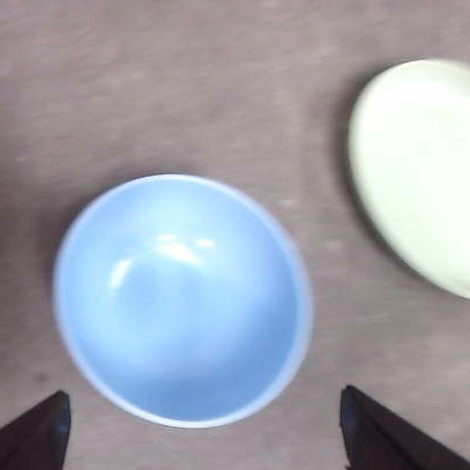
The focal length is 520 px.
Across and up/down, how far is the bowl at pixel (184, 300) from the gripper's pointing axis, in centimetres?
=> Move the gripper 1.5 centimetres to the left and 5.4 centimetres down.
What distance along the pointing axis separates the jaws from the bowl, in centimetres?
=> About 18.8 centimetres.
